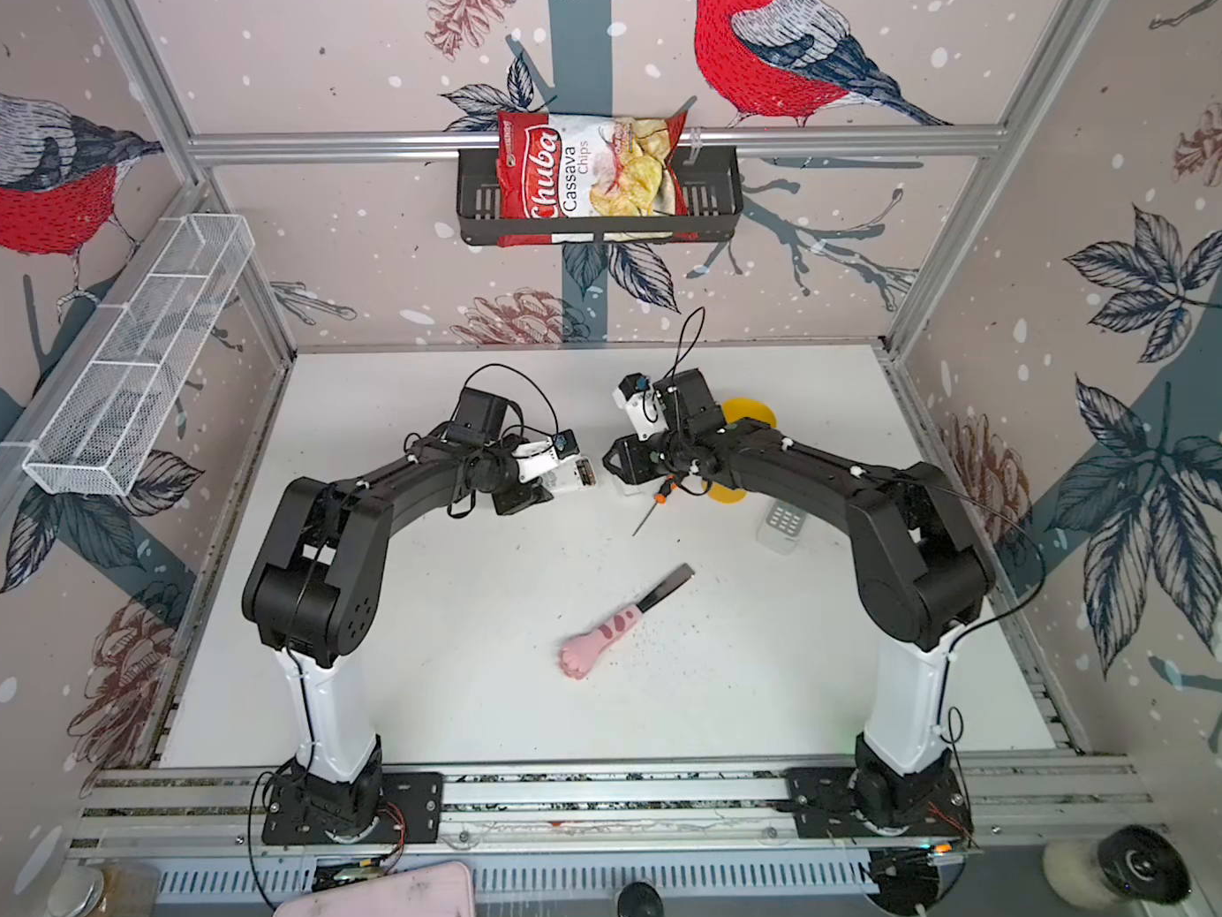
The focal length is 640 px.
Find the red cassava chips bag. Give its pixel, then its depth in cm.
(561, 177), 88.8 cm
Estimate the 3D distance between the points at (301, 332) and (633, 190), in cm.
72.1
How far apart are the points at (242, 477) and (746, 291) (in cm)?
96.5
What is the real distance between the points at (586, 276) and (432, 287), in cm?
28.6
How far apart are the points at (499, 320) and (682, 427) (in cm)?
55.1
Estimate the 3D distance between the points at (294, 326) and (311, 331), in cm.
3.2
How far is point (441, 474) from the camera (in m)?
0.68
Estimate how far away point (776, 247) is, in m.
1.13
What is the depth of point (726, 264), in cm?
116.0
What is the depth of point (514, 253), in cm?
113.3
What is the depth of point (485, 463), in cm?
77.5
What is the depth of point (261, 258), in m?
1.12
